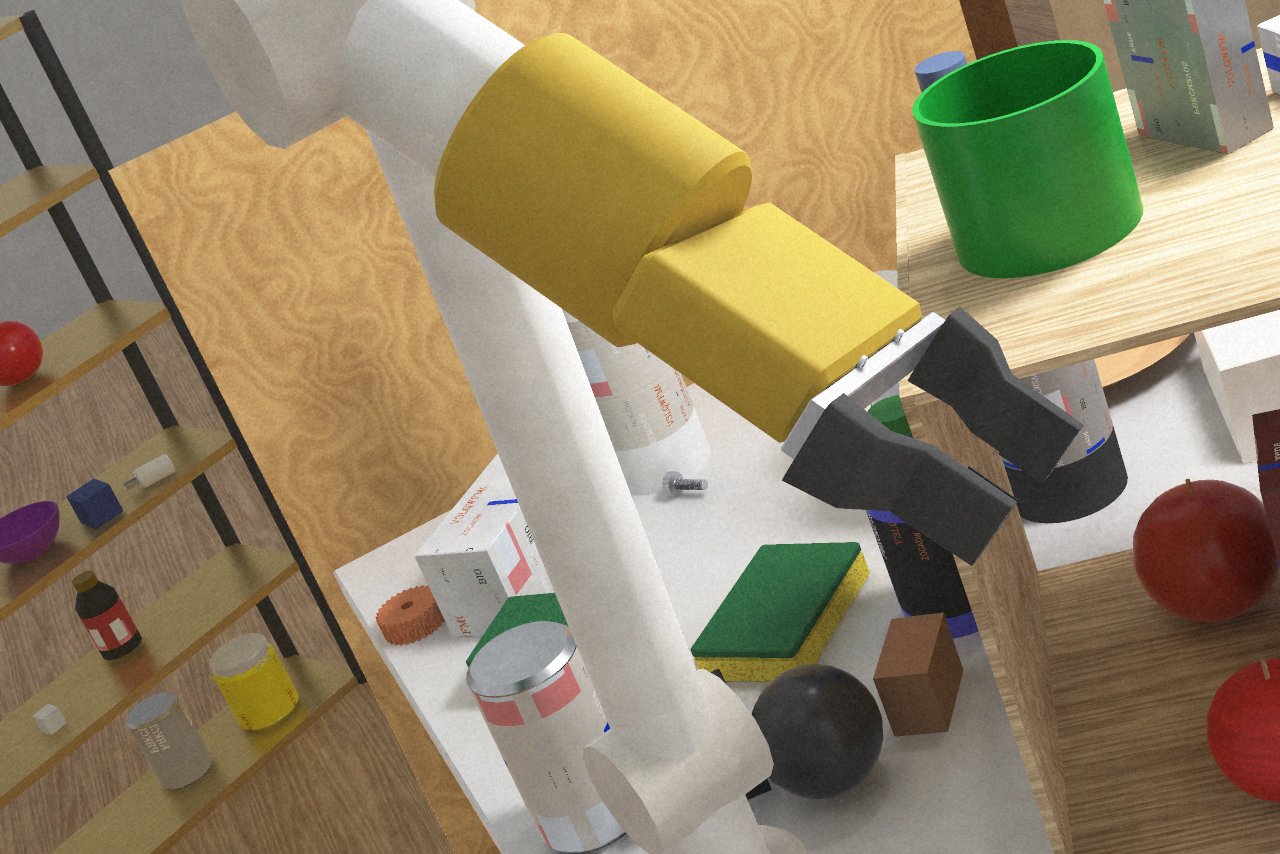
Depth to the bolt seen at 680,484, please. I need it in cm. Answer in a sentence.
Along the camera's viewing axis, the bolt seen at 680,484 is 146.1 cm out.

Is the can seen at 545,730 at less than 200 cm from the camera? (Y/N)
Y

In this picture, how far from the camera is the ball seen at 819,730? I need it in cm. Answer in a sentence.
In camera coordinates, the ball seen at 819,730 has a depth of 106.2 cm.

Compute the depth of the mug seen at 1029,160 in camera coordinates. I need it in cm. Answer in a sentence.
The photo places the mug seen at 1029,160 at a depth of 87.9 cm.

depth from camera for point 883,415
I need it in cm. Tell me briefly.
The z-distance from the camera to point 883,415 is 115.6 cm.

